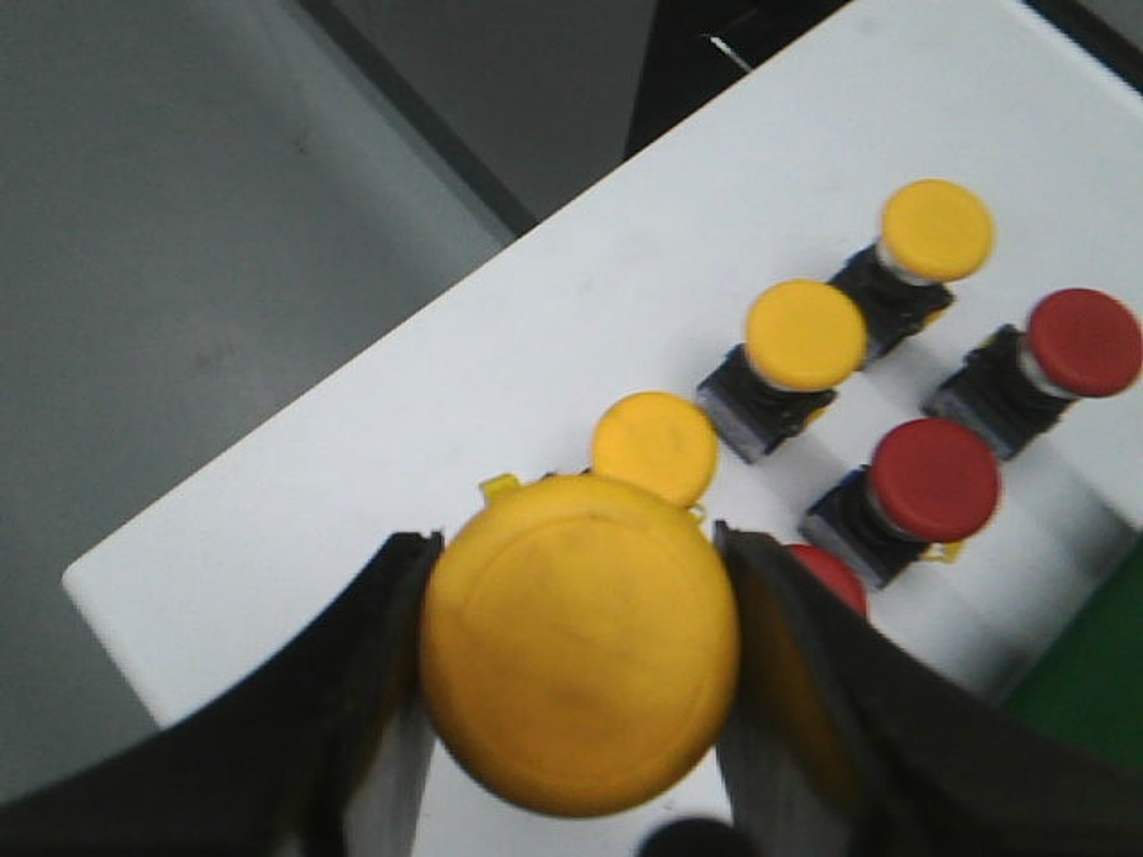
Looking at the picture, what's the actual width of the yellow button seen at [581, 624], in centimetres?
Somewhere near 3.7 cm.
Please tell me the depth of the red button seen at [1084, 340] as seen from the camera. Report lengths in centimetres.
Close to 27.9 cm.
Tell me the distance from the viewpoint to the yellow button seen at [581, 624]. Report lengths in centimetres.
Its depth is about 10.1 cm.
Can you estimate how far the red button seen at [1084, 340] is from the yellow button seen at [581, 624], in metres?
About 0.243 m, straight-line.
